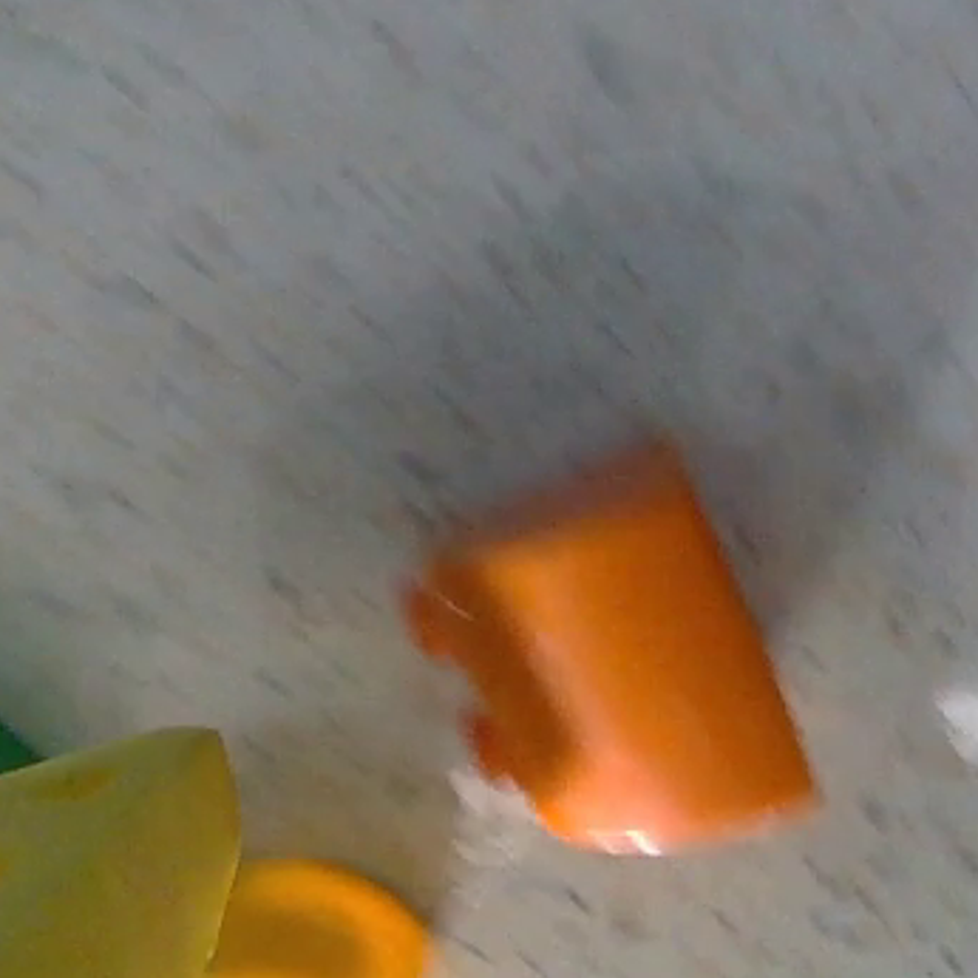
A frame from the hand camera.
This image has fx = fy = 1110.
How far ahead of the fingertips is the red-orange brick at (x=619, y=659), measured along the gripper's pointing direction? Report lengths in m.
Approximately 0.01 m.
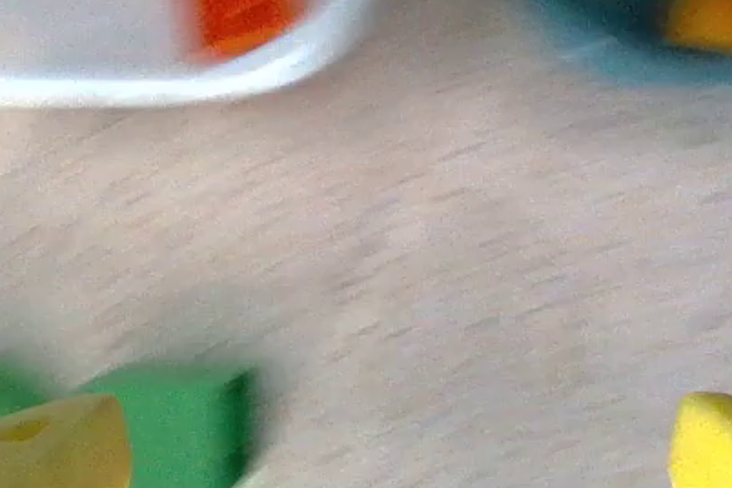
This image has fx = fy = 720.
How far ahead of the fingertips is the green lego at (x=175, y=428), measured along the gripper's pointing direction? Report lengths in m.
Approximately 0.07 m.
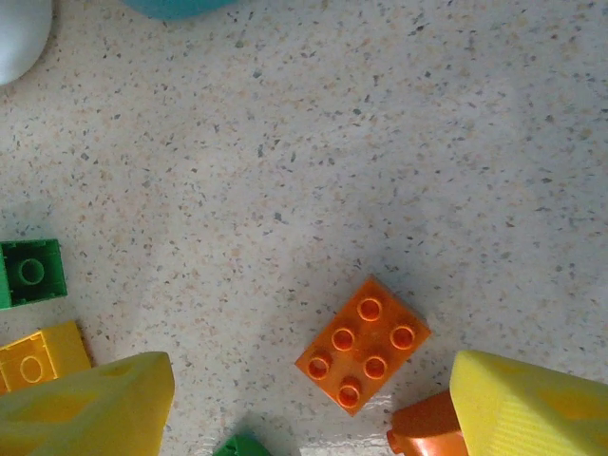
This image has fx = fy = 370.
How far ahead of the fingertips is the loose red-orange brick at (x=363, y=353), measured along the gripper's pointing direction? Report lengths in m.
Approximately 0.04 m.
